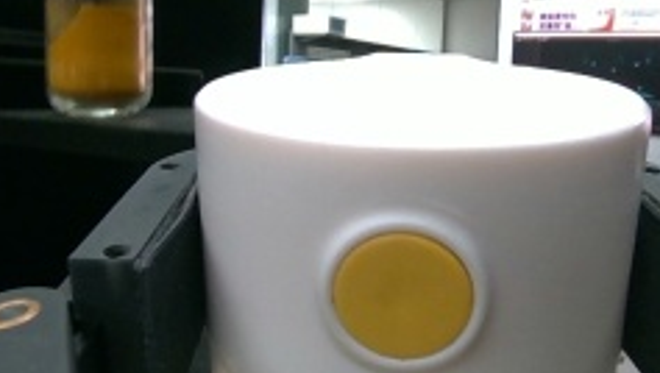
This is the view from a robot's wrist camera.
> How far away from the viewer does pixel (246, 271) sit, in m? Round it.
0.07 metres.
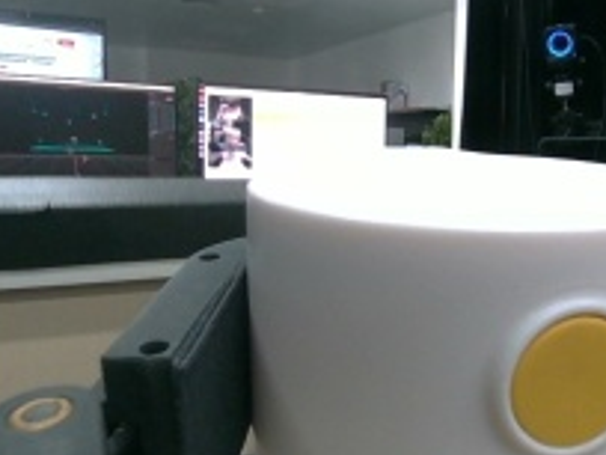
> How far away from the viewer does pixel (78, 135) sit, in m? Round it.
1.83 metres.
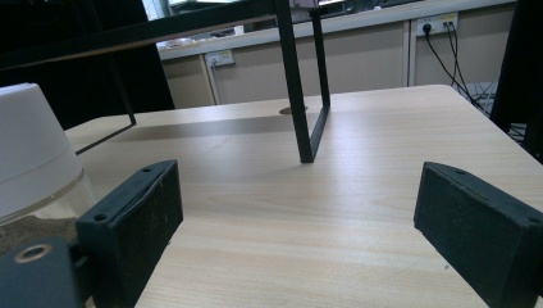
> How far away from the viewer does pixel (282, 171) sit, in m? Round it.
0.30 metres.
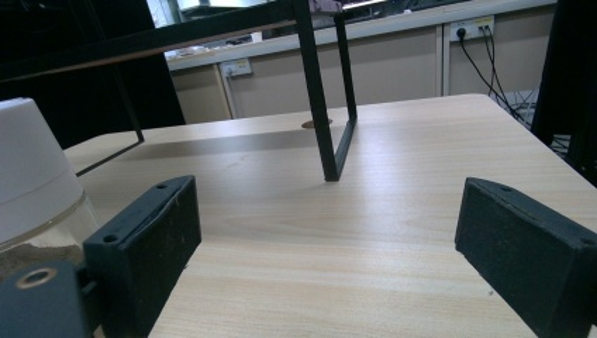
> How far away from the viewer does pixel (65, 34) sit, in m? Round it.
1.23 metres.
